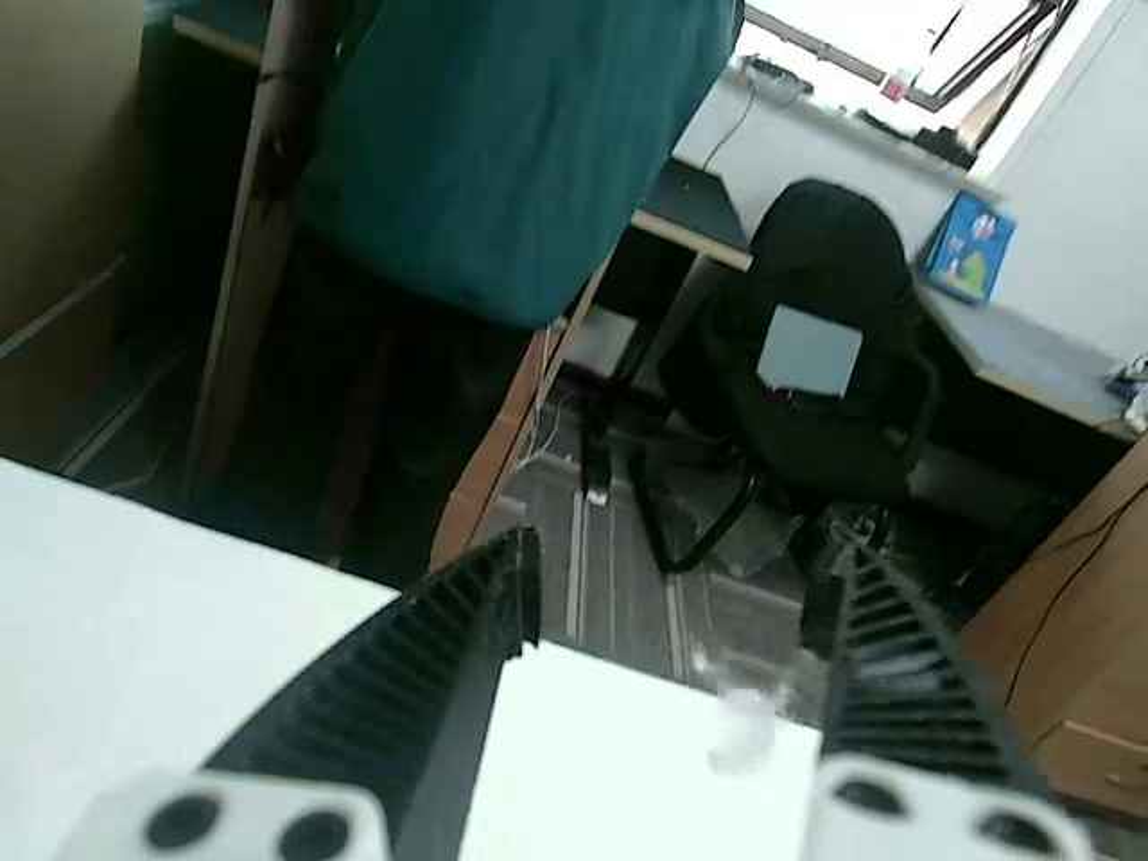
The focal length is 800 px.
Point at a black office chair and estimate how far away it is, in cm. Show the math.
Location: (829, 243)
Opposite edges: (668, 353), (926, 434)
Apparent size = √((926 − 668)² + (434 − 353)²) = 270 px
True size ≈ 77.0 cm
Depth = focal length × true size / apparent size = 800 × 77.0 / 270 = 228.1 cm
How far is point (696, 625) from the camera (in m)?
2.030
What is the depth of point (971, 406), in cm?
258.3
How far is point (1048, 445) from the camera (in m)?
2.621
